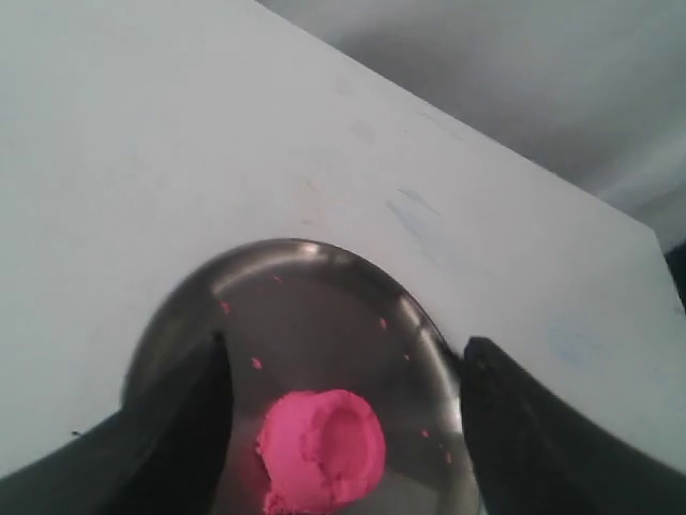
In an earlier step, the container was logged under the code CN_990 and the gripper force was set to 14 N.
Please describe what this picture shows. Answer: The picture shows a bright pink, dough-like lump on a round metal plate set on a white table, with two dark, blurred gripper fingers in the foreground.
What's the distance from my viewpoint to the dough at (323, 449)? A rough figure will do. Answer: 12 in.
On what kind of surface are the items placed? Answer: The items rest on a white tabletop with a few faint bluish smudges.
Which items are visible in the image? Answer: A round metal plate, a bright pink lump of soft material with small pink crumbs, a white surface and two dark gripper fingers are visible.
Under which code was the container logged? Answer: CN_990
